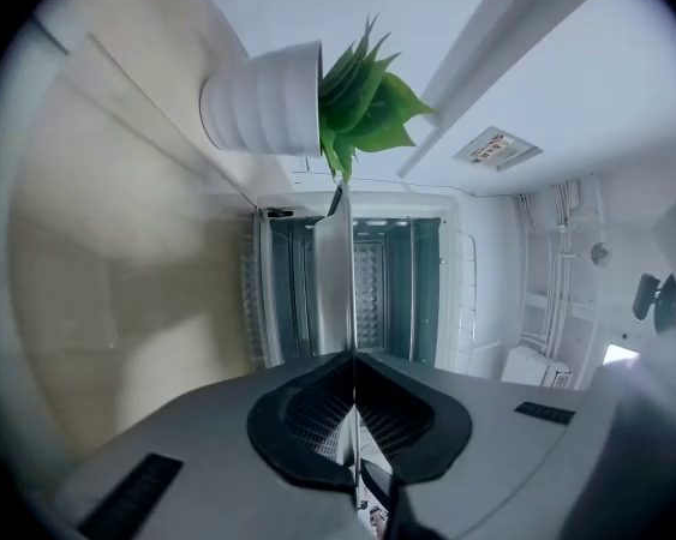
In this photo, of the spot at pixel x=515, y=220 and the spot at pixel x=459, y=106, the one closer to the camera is the spot at pixel x=459, y=106.
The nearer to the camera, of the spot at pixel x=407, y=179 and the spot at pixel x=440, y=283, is the spot at pixel x=440, y=283.
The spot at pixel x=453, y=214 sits 19.8 cm from the camera.
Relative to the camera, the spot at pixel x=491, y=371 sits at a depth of 168.8 cm.
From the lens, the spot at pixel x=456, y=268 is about 20.2 cm away.
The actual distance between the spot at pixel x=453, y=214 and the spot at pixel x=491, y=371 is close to 270.2 cm.
